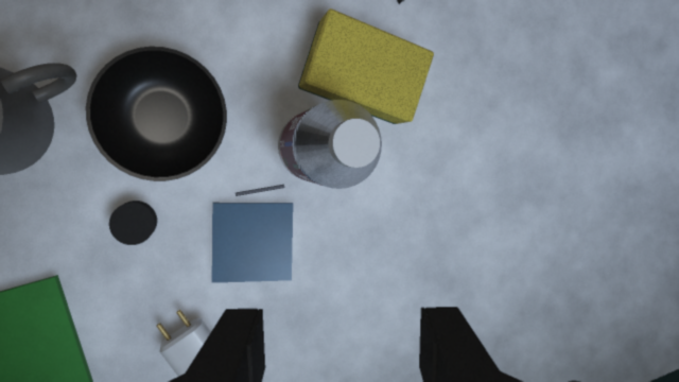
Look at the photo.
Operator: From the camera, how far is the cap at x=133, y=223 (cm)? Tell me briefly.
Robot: Somewhere near 40.3 cm.
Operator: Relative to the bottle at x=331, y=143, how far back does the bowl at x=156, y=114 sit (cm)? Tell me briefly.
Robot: Depth difference is 10.5 cm.
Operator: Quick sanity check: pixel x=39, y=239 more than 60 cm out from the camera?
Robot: no
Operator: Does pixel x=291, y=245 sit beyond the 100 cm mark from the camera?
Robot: no
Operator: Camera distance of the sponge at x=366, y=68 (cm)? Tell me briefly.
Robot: Estimated at 41.9 cm.
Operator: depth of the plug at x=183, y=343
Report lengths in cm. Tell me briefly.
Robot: I'd estimate 41.4 cm.
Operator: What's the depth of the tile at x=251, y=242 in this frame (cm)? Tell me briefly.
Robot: 44.2 cm, roughly.
